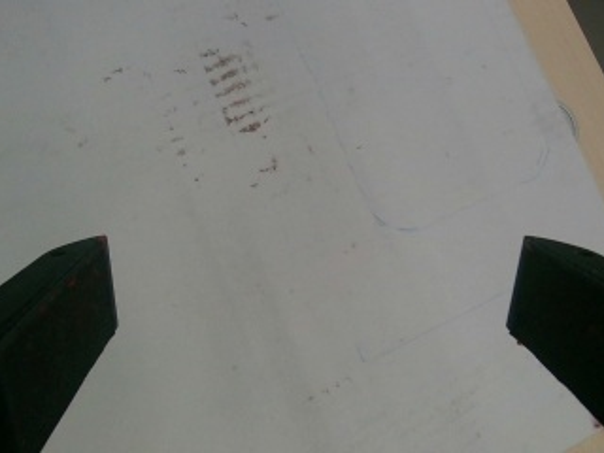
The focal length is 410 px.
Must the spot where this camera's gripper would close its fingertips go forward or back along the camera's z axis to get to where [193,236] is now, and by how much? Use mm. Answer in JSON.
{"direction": "forward", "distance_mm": 169}

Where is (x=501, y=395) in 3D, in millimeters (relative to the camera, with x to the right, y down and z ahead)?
(147, 125, 314)

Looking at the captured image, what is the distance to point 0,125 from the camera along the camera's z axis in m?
0.263

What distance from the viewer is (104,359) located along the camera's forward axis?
0.838 feet

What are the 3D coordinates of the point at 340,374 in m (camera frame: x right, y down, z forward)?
(0.027, 0.104, 0.290)

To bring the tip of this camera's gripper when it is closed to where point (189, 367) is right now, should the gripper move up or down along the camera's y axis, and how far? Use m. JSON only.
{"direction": "down", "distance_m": 0.087}

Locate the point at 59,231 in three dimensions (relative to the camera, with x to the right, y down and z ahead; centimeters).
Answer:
(-16.2, 0.3, 26.1)

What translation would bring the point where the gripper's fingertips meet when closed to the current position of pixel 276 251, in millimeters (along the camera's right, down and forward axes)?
(-19, 12, 181)

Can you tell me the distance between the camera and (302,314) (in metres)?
0.291

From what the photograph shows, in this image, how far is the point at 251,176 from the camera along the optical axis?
0.979 feet

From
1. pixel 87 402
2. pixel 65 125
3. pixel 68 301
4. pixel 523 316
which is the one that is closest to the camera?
pixel 68 301

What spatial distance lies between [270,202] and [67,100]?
0.528ft

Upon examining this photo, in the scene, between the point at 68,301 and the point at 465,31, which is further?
the point at 465,31

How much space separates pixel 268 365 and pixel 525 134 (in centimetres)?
28.5

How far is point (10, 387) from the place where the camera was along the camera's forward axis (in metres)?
0.055

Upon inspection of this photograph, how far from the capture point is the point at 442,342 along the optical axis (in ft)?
1.021

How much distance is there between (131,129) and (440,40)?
266mm

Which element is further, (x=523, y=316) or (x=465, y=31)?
(x=465, y=31)

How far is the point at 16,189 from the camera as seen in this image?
0.259m

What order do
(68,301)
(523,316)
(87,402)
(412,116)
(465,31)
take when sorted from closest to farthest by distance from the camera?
1. (68,301)
2. (523,316)
3. (87,402)
4. (412,116)
5. (465,31)

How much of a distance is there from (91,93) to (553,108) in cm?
38.0

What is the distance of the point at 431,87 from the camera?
0.347m

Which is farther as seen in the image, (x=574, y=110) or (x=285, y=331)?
(x=574, y=110)

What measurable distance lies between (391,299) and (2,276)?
265mm

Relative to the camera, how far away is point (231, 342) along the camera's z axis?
0.276 metres

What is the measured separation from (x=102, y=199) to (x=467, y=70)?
311mm

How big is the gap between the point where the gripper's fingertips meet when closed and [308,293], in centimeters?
18.6
